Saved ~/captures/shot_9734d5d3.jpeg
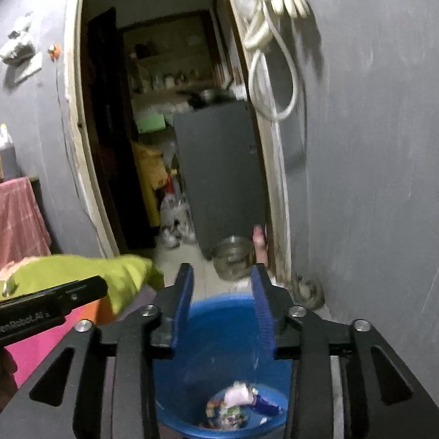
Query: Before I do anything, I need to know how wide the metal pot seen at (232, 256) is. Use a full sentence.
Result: The metal pot seen at (232, 256) measures 21.1 centimetres across.
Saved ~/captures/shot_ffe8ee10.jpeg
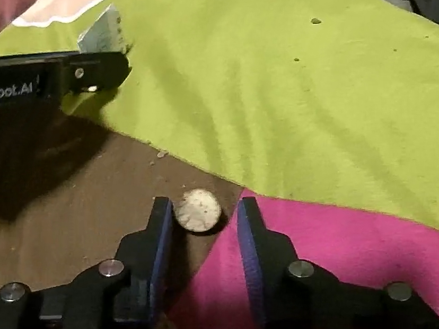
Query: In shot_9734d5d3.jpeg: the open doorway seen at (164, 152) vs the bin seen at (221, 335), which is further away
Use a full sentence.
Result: Looking at the open doorway seen at (164, 152) and the bin seen at (221, 335), the one further back is the open doorway.
